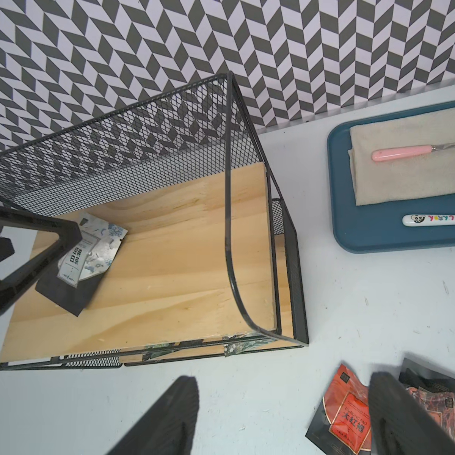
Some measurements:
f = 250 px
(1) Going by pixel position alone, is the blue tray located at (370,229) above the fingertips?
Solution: yes
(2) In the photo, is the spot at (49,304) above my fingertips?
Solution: yes
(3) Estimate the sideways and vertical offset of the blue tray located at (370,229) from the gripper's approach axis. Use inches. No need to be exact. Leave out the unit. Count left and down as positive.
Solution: (-6, 3)
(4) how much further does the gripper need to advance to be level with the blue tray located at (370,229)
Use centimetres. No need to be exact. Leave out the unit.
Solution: 27
